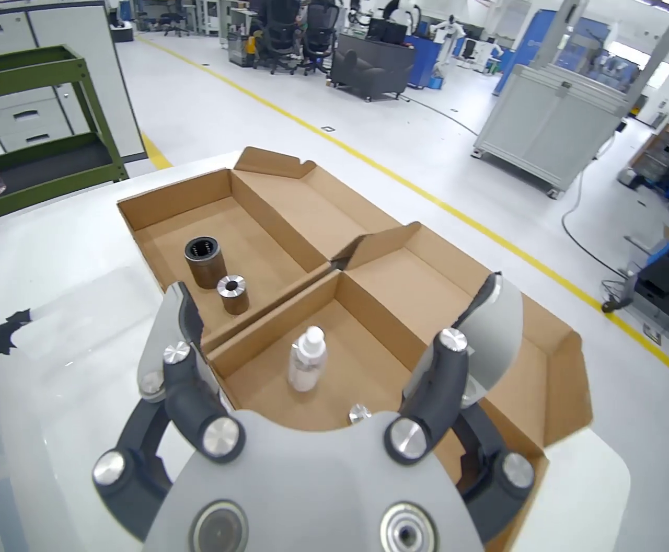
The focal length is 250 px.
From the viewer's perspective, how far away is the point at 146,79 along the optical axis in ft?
8.43

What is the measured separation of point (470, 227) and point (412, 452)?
1799 millimetres

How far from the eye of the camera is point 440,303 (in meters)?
0.39

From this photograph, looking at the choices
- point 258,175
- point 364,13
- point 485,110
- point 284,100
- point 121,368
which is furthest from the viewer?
point 485,110

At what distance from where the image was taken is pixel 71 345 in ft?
1.04

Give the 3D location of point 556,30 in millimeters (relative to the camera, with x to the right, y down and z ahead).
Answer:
(1693, -1727, 1595)

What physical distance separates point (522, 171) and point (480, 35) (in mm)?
4274

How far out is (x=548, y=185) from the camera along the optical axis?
7.136ft

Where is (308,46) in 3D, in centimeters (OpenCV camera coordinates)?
(-26.5, -298.8, 330.5)

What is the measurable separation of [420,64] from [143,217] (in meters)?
4.25

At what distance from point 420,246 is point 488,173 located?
2172mm

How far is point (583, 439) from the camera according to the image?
32.2 centimetres

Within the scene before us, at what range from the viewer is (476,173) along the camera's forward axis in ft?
6.87

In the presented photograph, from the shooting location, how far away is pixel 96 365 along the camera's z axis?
1.014 ft

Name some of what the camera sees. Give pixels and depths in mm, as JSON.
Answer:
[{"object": "dark cylinder", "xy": [203, 263], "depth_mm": 355}, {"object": "small metal cylinder", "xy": [233, 296], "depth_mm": 343}, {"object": "green shelf", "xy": [96, 110], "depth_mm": 695}, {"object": "white bottle", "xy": [308, 360], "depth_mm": 245}]

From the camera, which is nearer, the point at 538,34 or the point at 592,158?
the point at 592,158

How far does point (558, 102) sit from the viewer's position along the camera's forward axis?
1655mm

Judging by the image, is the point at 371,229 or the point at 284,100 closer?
the point at 371,229
